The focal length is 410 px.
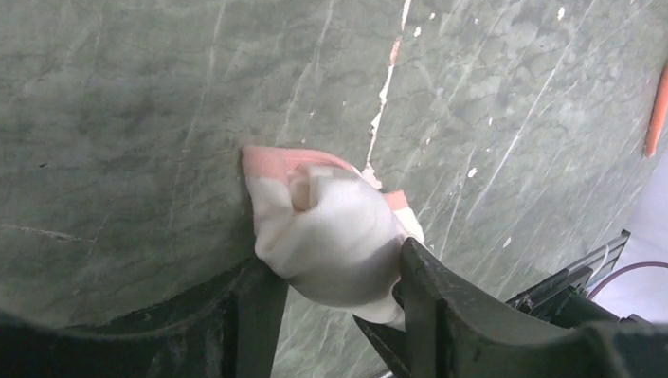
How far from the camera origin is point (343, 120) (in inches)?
5.72

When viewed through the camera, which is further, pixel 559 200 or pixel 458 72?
pixel 559 200

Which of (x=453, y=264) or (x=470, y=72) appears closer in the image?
(x=470, y=72)

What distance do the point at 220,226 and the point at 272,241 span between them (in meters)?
0.02

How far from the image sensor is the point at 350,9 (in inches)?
5.01

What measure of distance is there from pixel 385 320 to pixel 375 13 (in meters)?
0.11

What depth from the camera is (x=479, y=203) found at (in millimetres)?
241

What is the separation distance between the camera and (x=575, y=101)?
10.60 inches

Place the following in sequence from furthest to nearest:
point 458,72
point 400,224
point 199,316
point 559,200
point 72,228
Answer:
1. point 559,200
2. point 458,72
3. point 400,224
4. point 72,228
5. point 199,316

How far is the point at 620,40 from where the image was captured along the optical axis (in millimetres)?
275

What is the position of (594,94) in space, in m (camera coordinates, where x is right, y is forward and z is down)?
(0.189, 0.285, -0.069)

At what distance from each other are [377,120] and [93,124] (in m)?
0.09

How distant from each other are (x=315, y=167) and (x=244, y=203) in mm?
26

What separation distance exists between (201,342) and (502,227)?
0.25 metres

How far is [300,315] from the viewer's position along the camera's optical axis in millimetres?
178

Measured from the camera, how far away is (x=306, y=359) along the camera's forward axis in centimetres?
19.5

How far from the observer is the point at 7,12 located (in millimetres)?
81

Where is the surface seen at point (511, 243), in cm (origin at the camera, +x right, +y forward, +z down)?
(13.6, 30.5, 4.2)

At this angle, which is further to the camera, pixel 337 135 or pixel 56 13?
pixel 337 135

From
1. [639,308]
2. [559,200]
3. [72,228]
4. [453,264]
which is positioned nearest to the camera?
[72,228]

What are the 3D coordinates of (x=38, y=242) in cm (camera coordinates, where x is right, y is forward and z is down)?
(-7.1, 10.1, 1.3)

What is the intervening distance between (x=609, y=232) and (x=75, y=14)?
630mm

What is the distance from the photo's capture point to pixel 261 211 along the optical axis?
12.4 centimetres
